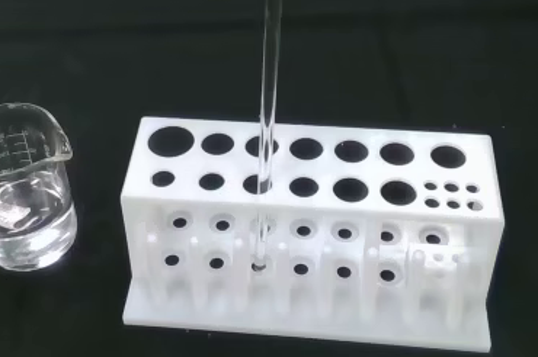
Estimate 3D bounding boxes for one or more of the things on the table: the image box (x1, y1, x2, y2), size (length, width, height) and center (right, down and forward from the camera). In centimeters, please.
white test tube rack: [121, 118, 505, 351]; [22.4, 9.8, 9.0]; [2.5, 3.3, 57.9] cm

